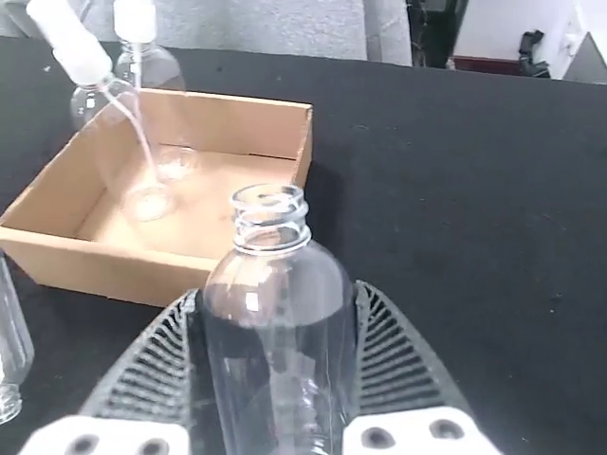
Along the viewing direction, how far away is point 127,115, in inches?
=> 10.4 inches.
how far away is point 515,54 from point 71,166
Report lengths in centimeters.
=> 110.5 centimeters.
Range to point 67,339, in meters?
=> 0.254 meters.
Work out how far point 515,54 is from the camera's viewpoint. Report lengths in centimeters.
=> 106.9 centimeters.
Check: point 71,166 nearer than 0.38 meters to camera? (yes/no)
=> Yes.
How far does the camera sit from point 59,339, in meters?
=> 0.254 meters.
